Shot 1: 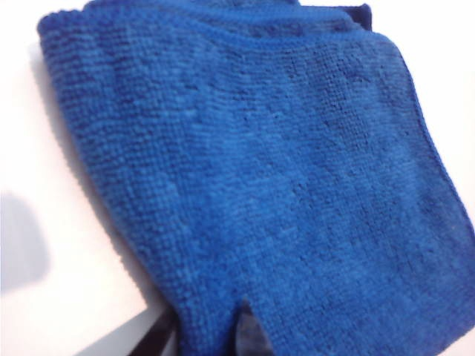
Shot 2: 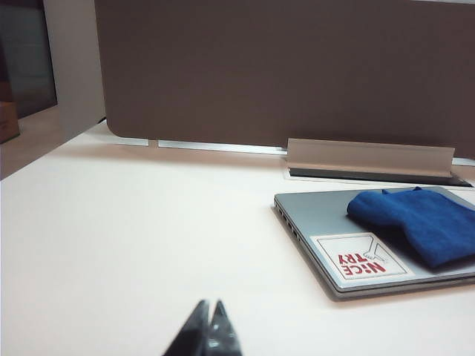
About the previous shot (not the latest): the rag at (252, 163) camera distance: 0.119 m
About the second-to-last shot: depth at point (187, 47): 0.112 m
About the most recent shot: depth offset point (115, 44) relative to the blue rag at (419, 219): 0.311 m
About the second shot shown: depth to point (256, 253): 0.440 m
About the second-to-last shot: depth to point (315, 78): 0.141 m
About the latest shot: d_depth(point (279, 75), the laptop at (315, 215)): 0.253 m
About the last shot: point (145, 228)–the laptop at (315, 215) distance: 0.250 m
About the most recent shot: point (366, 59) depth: 0.728 m
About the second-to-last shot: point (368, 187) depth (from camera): 0.141 m
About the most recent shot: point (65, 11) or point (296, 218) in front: point (296, 218)
